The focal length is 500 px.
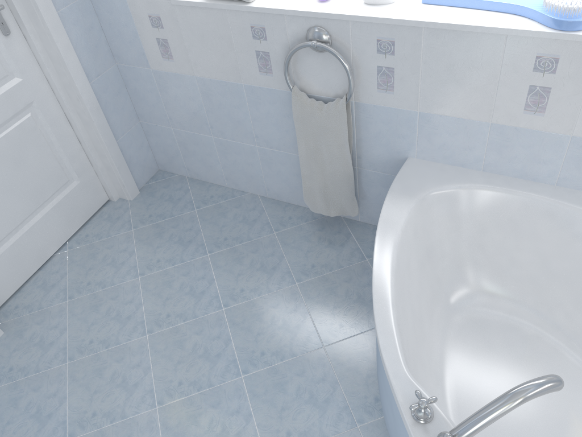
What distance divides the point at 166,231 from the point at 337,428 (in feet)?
4.26

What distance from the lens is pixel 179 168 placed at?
280 cm

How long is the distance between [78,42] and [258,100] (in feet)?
2.75

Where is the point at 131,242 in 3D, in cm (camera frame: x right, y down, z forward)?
(-80, 12, 252)

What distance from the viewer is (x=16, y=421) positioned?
6.28 ft

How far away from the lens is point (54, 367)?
2060 millimetres

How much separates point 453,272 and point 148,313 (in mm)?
1288

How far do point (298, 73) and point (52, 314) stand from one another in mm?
1510

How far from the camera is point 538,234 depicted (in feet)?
5.95

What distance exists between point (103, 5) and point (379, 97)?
1.29 m

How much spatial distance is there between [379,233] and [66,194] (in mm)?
1615

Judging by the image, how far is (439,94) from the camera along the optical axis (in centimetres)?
176

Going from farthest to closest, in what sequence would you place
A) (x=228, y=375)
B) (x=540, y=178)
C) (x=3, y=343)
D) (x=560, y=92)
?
(x=3, y=343)
(x=228, y=375)
(x=540, y=178)
(x=560, y=92)

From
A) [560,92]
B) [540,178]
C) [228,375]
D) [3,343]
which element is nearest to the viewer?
[560,92]

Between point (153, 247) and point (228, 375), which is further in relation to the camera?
point (153, 247)

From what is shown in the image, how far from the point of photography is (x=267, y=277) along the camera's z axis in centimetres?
224

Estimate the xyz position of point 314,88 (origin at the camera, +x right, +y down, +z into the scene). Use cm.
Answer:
(9, -51, 199)

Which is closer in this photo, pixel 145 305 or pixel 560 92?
pixel 560 92

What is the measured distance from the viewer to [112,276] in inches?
93.3

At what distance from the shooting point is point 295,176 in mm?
2404

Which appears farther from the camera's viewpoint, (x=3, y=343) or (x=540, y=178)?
(x=3, y=343)

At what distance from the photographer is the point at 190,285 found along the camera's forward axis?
2271 millimetres

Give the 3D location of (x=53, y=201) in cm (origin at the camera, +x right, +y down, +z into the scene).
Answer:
(-115, -8, 245)
